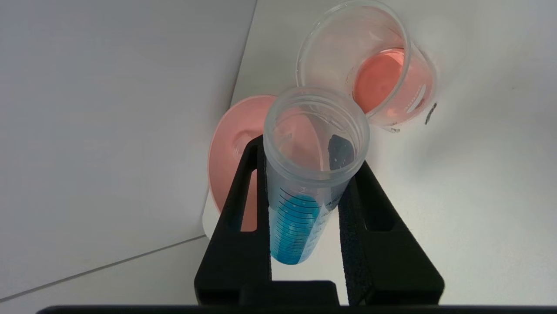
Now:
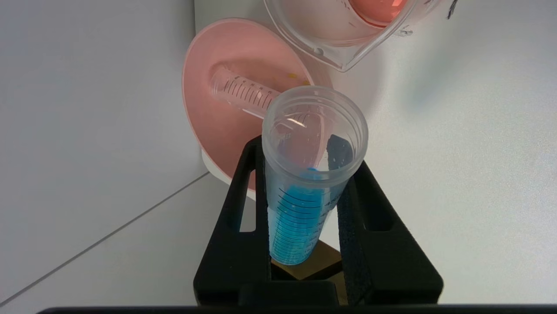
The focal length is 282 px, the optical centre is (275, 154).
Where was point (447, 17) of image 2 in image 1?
[425, 123]
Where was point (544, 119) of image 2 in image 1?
[503, 210]
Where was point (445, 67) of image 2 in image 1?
[425, 159]
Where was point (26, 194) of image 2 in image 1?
[47, 201]
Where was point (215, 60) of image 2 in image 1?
[242, 127]
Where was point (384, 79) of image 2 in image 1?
[377, 163]
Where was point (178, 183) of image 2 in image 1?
[173, 238]
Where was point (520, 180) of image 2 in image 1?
[491, 265]
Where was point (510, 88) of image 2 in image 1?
[474, 181]
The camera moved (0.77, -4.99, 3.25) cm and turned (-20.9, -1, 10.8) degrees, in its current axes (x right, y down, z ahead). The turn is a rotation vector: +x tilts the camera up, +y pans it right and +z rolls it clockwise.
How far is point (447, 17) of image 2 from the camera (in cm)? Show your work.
Match in image 1: (425, 123)
Lens distortion: small
Without the rotation = (425, 123) rotated by (20.9, 1, -10.8) degrees = (433, -26)
Parallax in y = -26 − 17 = -43 px
Pixels from centre = -26 − 154 = -180 px
Depth = (focal length × move down − pixels from centre × move ahead) ÷ parallax = (282 × (-4.99) − (-180) × 3.25) ÷ (-43) = (-1407.18 − (-585)) ÷ (-43) = -822.18 ÷ (-43) = 19.1 cm
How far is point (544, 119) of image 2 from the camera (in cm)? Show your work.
Match in image 1: (503, 210)
Lens distortion: small
Without the rotation = (503, 210) rotated by (20.9, 1, -10.8) degrees = (513, 60)
Parallax in y = 60 − 119 = -59 px
Pixels from centre = 60 − 154 = -94 px
Depth = (focal length × move down − pixels from centre × move ahead) ÷ parallax = (282 × (-4.99) − (-94) × 3.25) ÷ (-59) = (-1407.18 − (-305.5)) ÷ (-59) = -1101.68 ÷ (-59) = 18.7 cm
